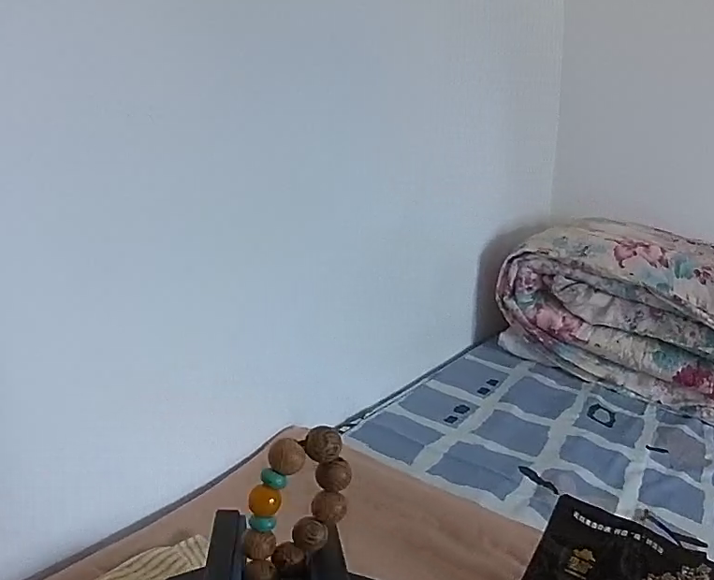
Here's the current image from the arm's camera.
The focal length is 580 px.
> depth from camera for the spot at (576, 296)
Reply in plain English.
The camera is 1173 millimetres from the spot at (576, 296).
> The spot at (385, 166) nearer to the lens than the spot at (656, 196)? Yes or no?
yes
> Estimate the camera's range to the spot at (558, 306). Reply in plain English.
I'd say 1199 millimetres.
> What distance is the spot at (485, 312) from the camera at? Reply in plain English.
The camera is 1360 millimetres from the spot at (485, 312).
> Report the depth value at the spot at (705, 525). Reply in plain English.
I'd say 706 millimetres.
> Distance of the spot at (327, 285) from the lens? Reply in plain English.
799 millimetres from the camera.
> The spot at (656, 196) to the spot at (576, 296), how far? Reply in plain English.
Roughly 564 millimetres.
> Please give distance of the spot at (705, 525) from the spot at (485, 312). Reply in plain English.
About 747 millimetres apart.
